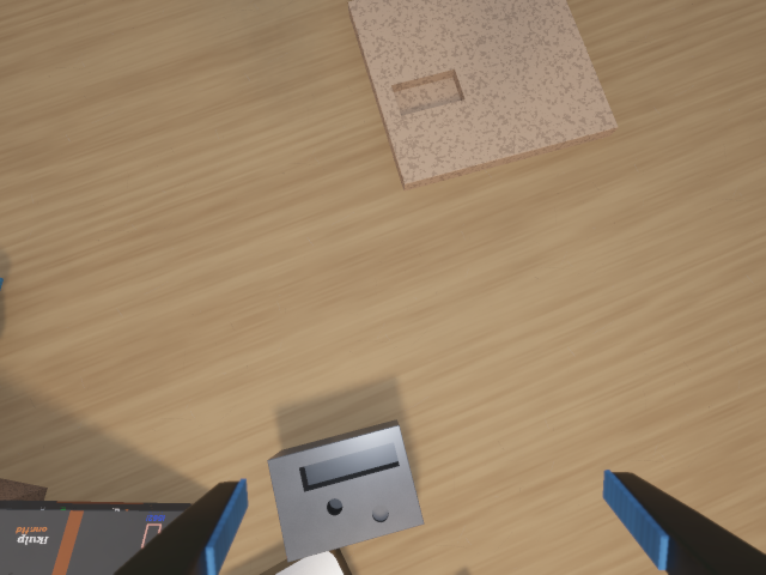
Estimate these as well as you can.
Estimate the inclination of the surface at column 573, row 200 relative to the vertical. approx. 90 deg
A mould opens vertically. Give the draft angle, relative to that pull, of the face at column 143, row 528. approx. 56 deg
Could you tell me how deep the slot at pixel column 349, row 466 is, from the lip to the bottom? approx. 0.8 inches
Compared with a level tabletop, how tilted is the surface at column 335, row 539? approx. 0 deg
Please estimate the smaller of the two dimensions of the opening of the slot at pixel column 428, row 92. approx. 1.1 inches
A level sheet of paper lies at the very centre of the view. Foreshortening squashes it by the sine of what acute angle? approx. 79 deg
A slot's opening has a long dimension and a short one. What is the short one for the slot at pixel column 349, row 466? approx. 0.6 inches
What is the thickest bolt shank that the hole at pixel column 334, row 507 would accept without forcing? approx. 0.4 inches
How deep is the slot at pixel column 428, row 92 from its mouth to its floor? approx. 0.4 inches
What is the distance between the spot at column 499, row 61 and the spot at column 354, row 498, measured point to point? approx. 13.7 inches
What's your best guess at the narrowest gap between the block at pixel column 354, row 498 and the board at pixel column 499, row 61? approx. 7.0 inches
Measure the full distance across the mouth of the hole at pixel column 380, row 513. approx. 0.4 inches
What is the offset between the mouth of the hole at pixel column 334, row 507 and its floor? approx. 0.7 inches
